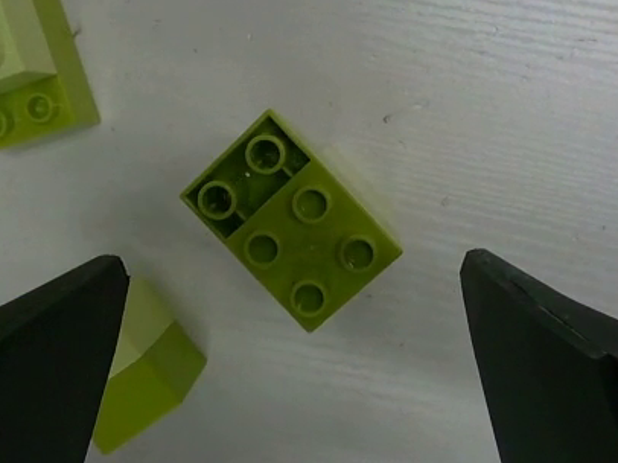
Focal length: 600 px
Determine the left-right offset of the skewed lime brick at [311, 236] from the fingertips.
5 mm right.
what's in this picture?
a few green toy bricks sit on a pale, wood-grained surface, with two dark gripper fingers coming in from the left and right edges.
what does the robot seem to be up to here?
it looks like it's lining up to pick up a green toy brick.
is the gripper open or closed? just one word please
open
